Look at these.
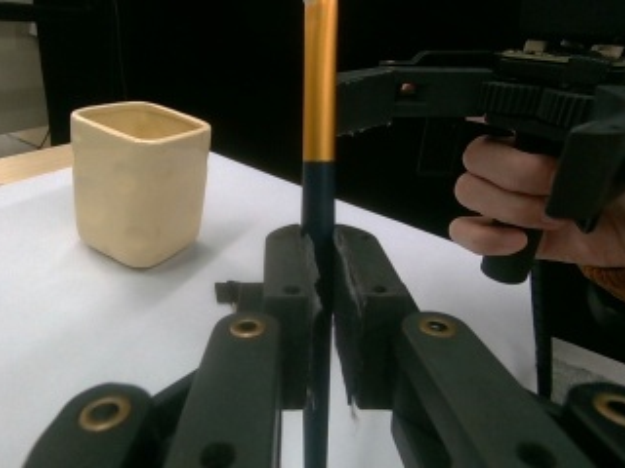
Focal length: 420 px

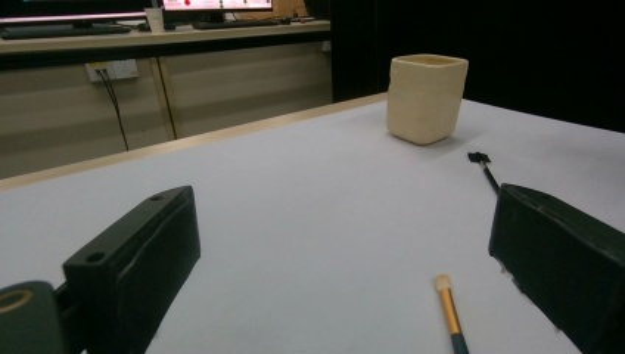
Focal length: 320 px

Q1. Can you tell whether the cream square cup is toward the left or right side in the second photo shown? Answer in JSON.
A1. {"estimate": "right"}

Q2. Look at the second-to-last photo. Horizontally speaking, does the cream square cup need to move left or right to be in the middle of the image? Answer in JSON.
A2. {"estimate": "right"}

